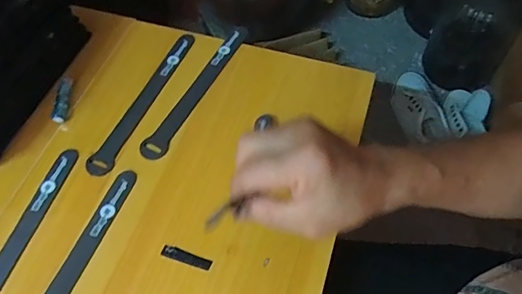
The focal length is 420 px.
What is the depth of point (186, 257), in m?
0.36
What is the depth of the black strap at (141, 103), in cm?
45.3
